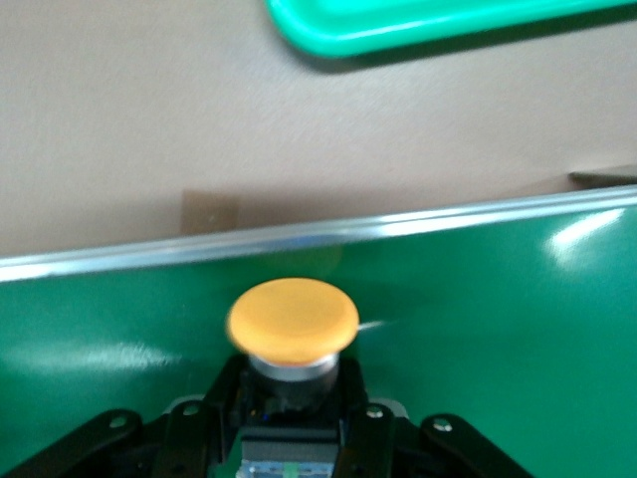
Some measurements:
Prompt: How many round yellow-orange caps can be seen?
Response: There is one round yellow-orange cap.

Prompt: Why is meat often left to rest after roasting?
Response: So it keeps more of its juices

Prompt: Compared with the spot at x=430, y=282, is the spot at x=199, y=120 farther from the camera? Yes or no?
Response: Yes

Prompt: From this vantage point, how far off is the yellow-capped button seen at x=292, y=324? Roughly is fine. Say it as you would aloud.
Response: Twelve centimetres

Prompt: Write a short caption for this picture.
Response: Black gripper at a yellow-topped object

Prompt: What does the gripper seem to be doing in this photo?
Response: It seems to be holding or reaching for a round-topped object over a green surface.

